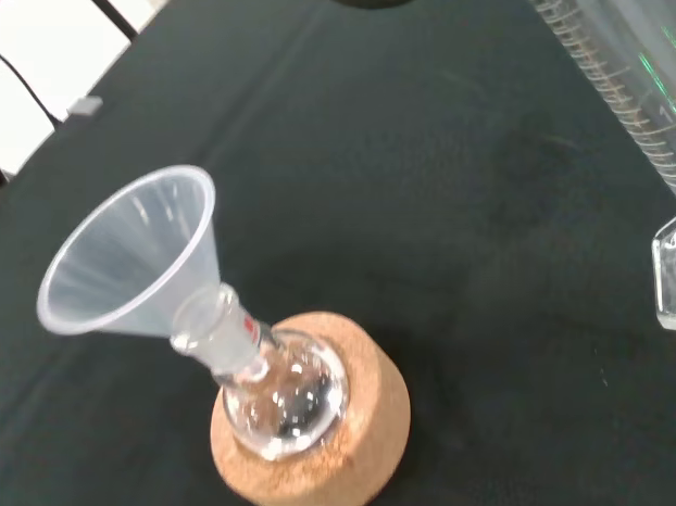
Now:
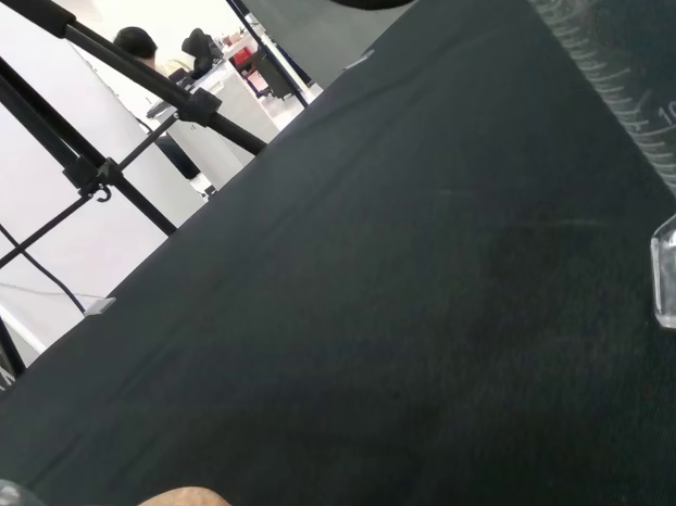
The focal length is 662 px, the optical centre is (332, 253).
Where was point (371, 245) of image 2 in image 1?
[389, 113]
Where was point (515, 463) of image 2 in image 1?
[523, 308]
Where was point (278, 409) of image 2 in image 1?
[337, 249]
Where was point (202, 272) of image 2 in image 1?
[205, 94]
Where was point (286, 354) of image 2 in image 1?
[330, 203]
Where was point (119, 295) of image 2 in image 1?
[103, 97]
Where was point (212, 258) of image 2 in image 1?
[211, 81]
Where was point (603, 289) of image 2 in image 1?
[580, 199]
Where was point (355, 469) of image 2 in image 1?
[413, 300]
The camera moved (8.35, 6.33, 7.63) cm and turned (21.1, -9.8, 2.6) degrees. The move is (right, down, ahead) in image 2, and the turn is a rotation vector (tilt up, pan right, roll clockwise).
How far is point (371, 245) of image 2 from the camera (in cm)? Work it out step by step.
In image 1: (389, 113)
Lens distortion: small
Corrected for the turn = (389, 113) rotated by (-21.1, 9.8, -2.6) degrees = (505, 355)
Parallax in x = 505 - 371 = 134 px
Pixels from centre = 505 - 332 = 173 px
Depth = (focal length · move right - pixels from centre · move ahead) / parallax = (662 · 8.35 - 173 · 7.63) / 134 = (5527.7 - 1319.99) / 134 = 4207.71 / 134 = 31.4 cm
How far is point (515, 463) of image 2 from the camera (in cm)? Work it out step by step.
In image 1: (523, 308)
Lens distortion: small
Corrected for the turn = (523, 308) rotated by (-21.1, 9.8, -2.6) degrees = (693, 575)
Parallax in x = 693 - 515 = 178 px
Pixels from centre = 693 - 332 = 361 px
Depth = (focal length · move right - pixels from centre · move ahead) / parallax = (662 · 8.35 - 361 · 7.63) / 178 = (5527.7 - 2754.43) / 178 = 2773.27 / 178 = 15.6 cm
